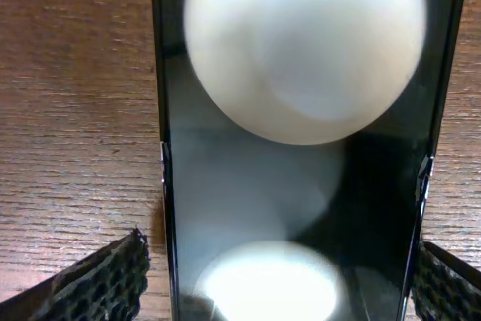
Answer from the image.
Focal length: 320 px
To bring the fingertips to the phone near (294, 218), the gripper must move 0.4 cm right, 1.2 cm up and 0.3 cm forward.
